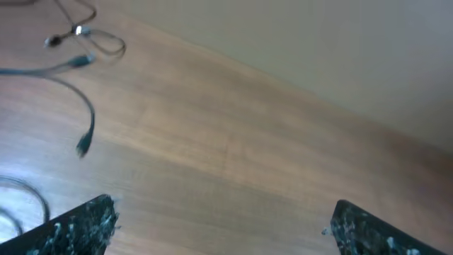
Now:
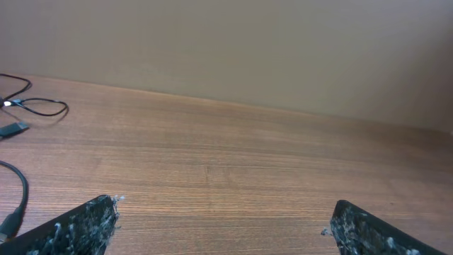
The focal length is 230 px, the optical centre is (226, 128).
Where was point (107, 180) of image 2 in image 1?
[150, 125]
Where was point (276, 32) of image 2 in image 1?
[333, 21]
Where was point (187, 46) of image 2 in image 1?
[243, 12]
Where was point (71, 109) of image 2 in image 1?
[128, 49]
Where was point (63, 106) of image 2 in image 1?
[122, 44]
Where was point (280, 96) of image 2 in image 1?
[315, 83]
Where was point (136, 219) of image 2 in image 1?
[168, 164]
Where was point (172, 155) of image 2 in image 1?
[203, 117]
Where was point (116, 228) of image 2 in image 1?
[152, 167]
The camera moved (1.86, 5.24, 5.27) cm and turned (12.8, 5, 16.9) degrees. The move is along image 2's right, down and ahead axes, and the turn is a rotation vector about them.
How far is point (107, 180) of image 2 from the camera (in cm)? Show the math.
In image 1: (150, 125)
Lens distortion: small
Without the rotation = (150, 125) rotated by (-12.8, -5, -16.9) degrees = (135, 204)
Shift in x = 135 - 107 = 28 px
Pixels from centre = 135 - 226 = -91 px
Depth = (focal length · move right - pixels from centre · move ahead) / shift = (230 · 1.86 - (-91) · 5.27) / 28 = (427.8 - (-479.57)) / 28 = 907.37 / 28 = 32.4 cm
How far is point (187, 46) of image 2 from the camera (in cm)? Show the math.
In image 1: (243, 12)
Lens distortion: small
Without the rotation = (243, 12) rotated by (-12.8, -5, -16.9) degrees = (198, 73)
Shift in y = 73 - 46 = 27 px
Pixels from centre = 73 - 128 = -55 px
Depth = (focal length · move down - pixels from centre · move ahead) / shift = (230 · 5.24 - (-55) · 5.27) / 27 = (1205.2 - (-289.85)) / 27 = 1495.05 / 27 = 55.4 cm
